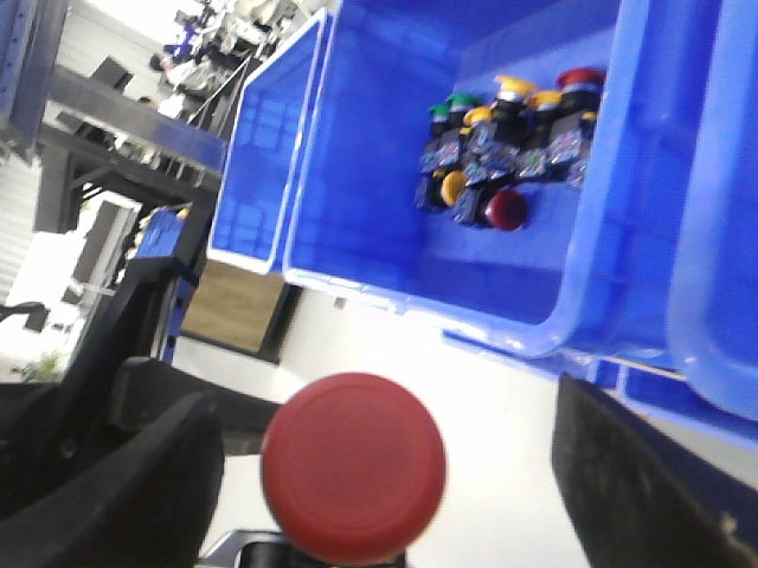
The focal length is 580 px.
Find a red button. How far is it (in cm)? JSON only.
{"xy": [353, 452], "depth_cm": 11.9}
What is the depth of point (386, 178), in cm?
66.9
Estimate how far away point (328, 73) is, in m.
0.635
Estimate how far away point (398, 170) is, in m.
0.676
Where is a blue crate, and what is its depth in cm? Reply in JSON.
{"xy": [254, 212], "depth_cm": 104.8}
